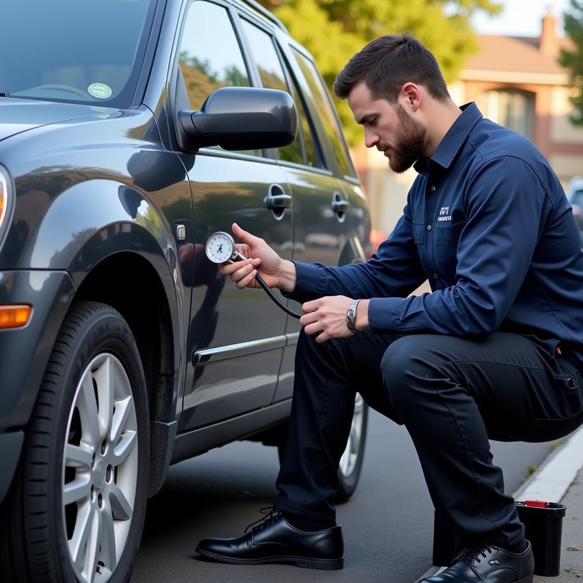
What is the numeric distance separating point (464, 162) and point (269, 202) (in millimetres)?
777

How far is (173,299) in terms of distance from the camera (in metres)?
3.26

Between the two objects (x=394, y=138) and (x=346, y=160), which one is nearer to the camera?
(x=394, y=138)

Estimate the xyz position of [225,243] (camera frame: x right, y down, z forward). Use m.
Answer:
(-0.19, -0.14, 3.46)

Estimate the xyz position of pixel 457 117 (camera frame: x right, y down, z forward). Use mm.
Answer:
(505, -530, 3627)

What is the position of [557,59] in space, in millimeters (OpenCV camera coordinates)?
(8858, -7698, 39655)

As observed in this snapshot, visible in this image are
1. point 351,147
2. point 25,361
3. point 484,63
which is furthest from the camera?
point 484,63

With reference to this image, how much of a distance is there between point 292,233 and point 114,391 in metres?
1.40

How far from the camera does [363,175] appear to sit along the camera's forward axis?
40.7 metres

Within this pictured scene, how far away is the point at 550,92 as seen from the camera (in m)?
45.3

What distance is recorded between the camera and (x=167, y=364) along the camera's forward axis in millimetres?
3315

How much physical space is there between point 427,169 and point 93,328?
51.2 inches

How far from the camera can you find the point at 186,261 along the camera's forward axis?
3344 millimetres

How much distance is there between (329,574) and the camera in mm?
3727

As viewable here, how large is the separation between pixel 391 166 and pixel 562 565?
1349mm

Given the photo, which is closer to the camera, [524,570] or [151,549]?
[524,570]

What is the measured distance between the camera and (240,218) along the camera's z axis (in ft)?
12.4

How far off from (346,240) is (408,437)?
2.22 m

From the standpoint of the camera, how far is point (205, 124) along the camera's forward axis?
11.3ft

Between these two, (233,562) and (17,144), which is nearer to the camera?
(17,144)

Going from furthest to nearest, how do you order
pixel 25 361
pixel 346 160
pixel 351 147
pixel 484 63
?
pixel 484 63 > pixel 351 147 > pixel 346 160 > pixel 25 361

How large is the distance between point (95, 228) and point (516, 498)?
2.35 meters

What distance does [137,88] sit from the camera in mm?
3454
